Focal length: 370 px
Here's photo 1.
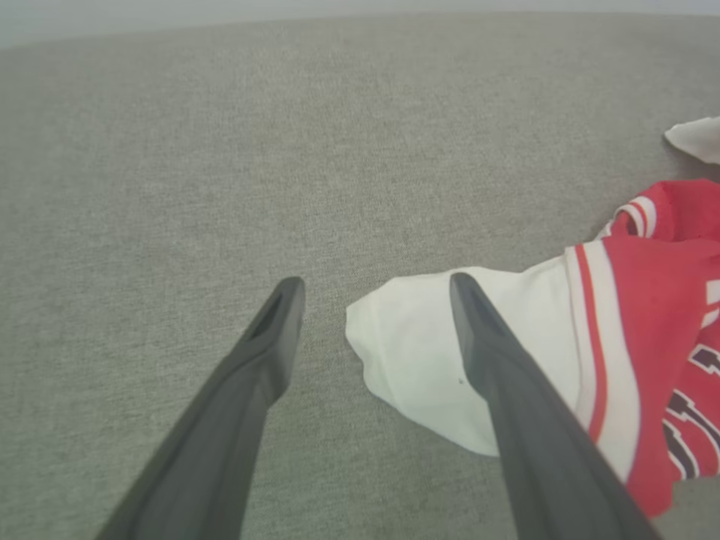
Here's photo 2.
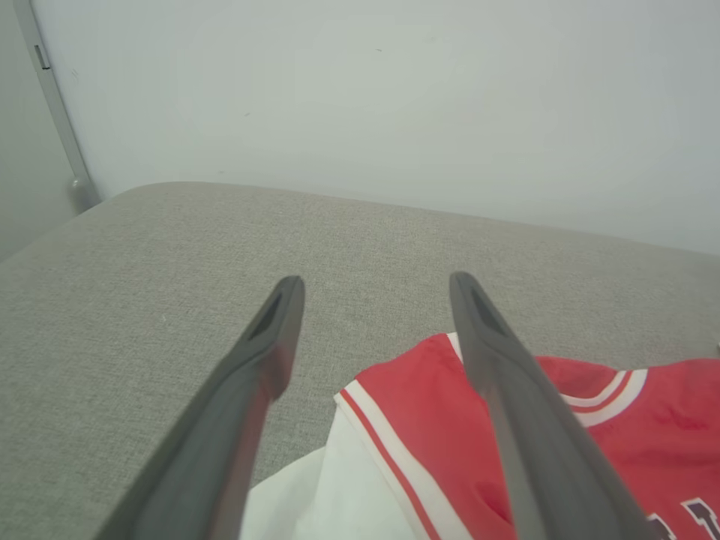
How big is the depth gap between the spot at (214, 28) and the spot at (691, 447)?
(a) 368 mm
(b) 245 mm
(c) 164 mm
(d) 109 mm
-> a
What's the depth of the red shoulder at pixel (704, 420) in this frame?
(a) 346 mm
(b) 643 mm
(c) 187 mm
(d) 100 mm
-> c
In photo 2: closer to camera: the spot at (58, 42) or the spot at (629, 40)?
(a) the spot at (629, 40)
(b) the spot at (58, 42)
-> a
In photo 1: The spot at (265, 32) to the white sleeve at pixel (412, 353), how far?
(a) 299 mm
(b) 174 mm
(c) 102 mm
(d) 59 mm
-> a
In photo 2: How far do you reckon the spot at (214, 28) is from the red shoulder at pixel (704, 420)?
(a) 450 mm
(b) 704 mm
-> b
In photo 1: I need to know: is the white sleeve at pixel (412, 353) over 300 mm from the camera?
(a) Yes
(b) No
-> b
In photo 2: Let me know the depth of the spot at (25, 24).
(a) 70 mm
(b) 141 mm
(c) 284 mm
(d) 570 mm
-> d
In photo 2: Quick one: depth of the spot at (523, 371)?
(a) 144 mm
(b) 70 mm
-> b
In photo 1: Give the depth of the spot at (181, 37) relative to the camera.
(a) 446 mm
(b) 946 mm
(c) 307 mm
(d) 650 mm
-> c
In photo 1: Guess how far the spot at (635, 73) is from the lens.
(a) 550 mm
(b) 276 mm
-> b
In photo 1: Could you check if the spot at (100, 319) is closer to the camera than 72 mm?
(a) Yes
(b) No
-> b
